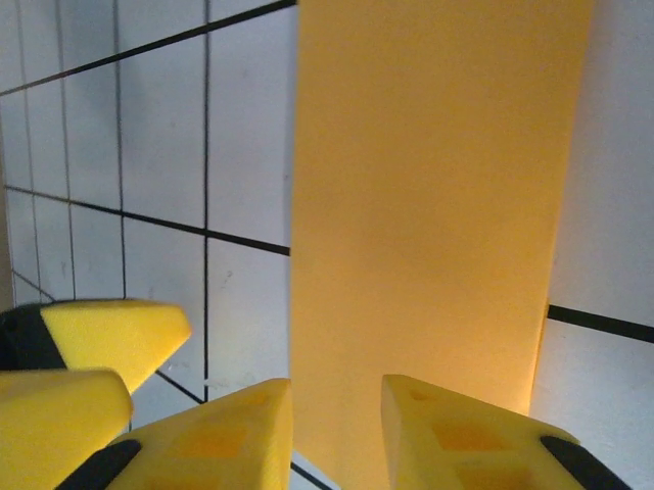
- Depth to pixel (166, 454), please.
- The depth is 0.061 m.
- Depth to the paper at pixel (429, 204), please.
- The depth is 0.129 m.
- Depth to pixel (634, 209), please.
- The depth is 0.096 m.
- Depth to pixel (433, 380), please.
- The depth is 0.135 m.
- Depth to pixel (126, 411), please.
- The depth is 0.103 m.
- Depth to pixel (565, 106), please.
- The depth is 0.102 m.
